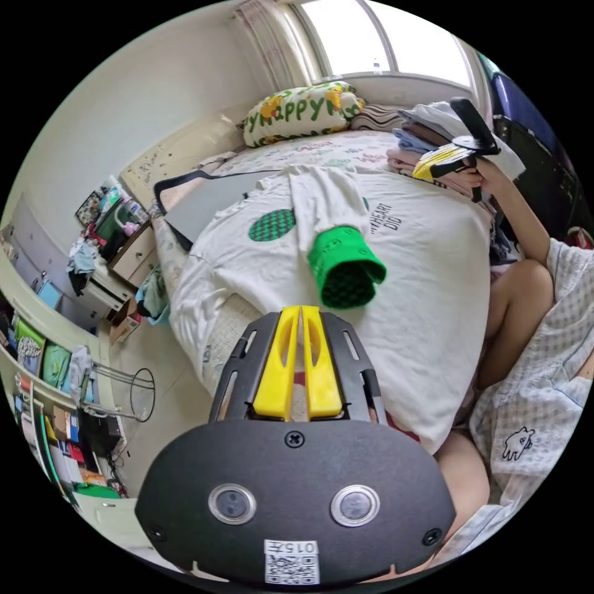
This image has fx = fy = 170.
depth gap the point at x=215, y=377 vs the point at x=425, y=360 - 0.09m
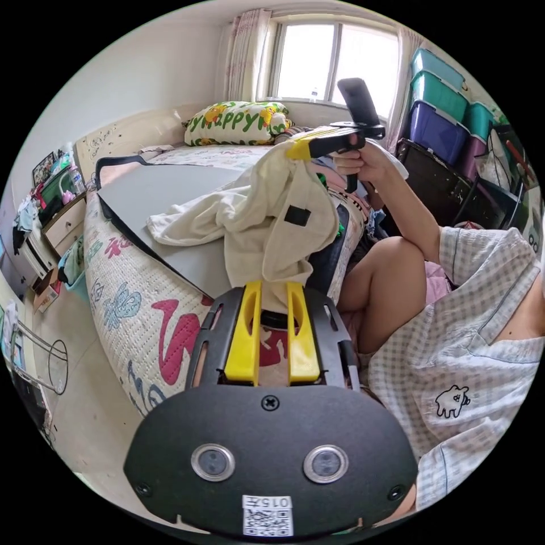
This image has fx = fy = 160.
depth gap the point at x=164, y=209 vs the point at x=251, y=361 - 0.26m
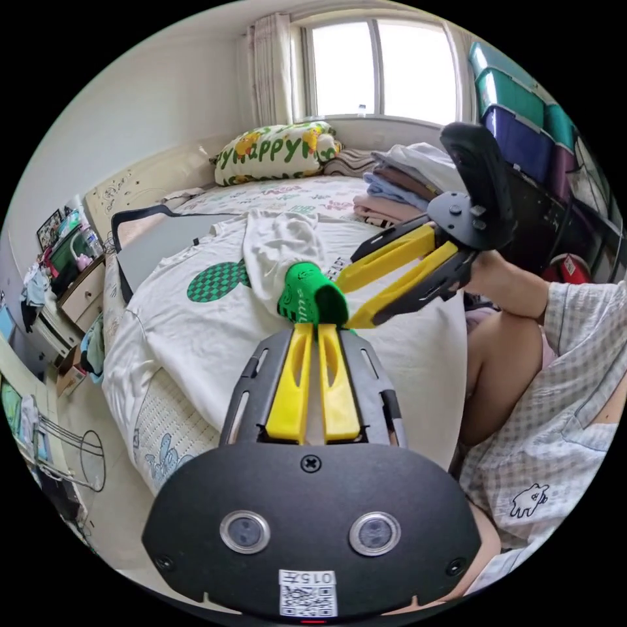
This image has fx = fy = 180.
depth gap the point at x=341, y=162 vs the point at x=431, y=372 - 0.94m
